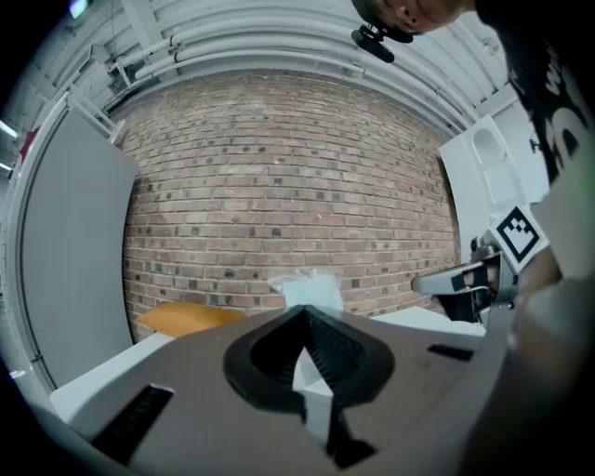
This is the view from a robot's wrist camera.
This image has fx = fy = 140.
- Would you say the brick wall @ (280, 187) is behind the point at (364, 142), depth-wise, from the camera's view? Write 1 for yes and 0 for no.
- 0
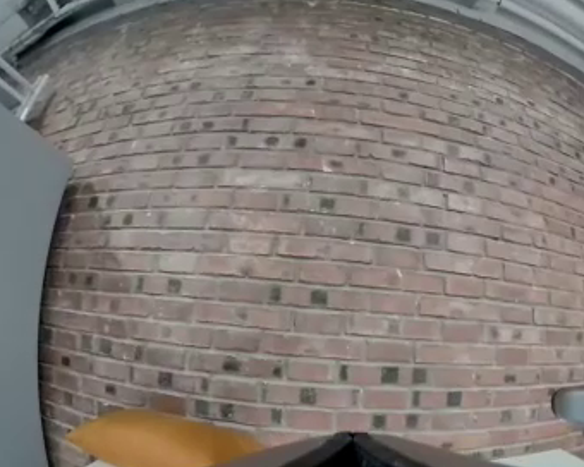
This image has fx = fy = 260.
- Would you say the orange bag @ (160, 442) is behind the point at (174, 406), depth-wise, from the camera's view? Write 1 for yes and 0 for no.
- 0
